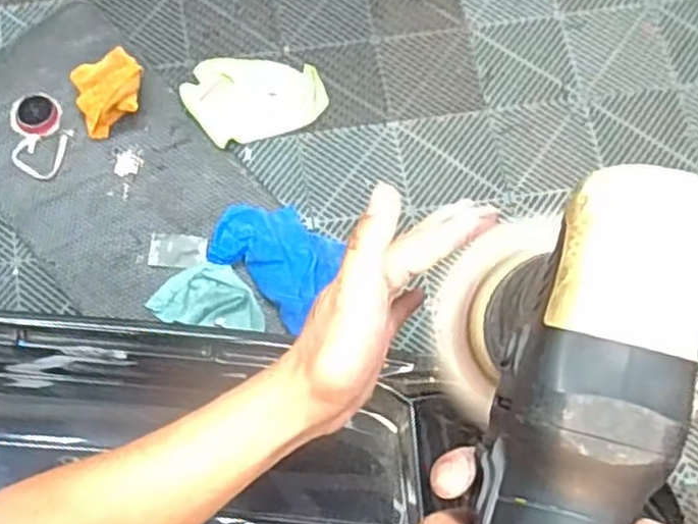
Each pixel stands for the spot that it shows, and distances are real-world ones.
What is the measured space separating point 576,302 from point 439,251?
4.35 inches

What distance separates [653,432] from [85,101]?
1.35 metres

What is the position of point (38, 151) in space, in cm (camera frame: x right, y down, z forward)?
(-61.5, -21.9, 141.5)

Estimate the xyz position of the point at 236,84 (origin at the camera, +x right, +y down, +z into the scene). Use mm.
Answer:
(-238, -357, 1547)

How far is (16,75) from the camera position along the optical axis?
1453 mm

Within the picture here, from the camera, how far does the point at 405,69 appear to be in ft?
5.34

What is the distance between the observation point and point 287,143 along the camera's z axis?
153.3 cm

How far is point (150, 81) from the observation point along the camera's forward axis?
151.0 cm

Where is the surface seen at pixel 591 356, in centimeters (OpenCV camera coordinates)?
(9.2, 3.9, 31.9)

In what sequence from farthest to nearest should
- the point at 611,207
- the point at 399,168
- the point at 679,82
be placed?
the point at 679,82 → the point at 399,168 → the point at 611,207

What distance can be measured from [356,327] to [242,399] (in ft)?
0.22

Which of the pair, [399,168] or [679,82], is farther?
[679,82]

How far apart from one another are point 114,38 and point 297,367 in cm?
133.6

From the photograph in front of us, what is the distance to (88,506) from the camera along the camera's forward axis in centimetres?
32.8

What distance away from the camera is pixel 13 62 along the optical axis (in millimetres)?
1466

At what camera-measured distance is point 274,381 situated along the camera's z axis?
1.242ft

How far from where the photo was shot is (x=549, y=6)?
172.2 cm

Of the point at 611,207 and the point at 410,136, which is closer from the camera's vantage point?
the point at 611,207

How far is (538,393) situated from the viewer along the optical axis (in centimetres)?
31.2

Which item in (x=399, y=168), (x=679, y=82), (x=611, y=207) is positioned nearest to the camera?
(x=611, y=207)

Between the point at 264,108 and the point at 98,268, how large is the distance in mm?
465

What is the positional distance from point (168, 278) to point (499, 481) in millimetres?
1129
